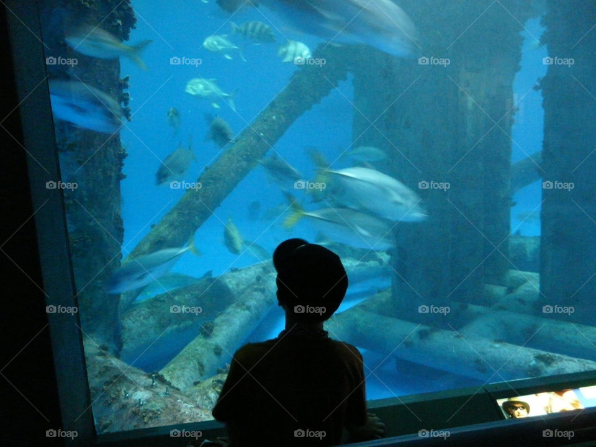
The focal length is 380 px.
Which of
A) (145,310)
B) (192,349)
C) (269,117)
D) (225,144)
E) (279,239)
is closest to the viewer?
(192,349)

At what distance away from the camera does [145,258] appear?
3412 millimetres

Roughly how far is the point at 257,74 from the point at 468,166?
5429 cm

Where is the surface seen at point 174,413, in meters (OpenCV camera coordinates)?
(-0.73, 1.12, 2.23)

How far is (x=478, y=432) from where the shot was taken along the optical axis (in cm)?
84

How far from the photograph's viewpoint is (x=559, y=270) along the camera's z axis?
192 inches

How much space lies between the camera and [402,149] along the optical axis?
4.88m

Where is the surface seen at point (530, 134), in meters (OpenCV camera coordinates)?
(30.30, -11.61, 49.16)

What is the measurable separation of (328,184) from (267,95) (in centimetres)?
5742

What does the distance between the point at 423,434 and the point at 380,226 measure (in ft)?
9.01

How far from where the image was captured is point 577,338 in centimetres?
405

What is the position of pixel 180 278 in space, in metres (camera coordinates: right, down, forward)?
(-1.69, 0.79, 5.42)

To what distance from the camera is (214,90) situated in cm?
881

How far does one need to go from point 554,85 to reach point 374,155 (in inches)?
96.8

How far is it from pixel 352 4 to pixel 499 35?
3.13 metres

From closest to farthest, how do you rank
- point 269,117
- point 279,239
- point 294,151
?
point 269,117
point 279,239
point 294,151

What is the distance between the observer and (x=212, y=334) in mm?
4227

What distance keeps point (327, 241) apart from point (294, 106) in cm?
316

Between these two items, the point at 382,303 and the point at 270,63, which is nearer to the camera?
the point at 382,303

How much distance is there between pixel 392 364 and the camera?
4.68 meters

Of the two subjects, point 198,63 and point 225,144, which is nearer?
point 198,63

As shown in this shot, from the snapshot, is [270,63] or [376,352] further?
[270,63]

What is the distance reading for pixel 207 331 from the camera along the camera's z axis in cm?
420
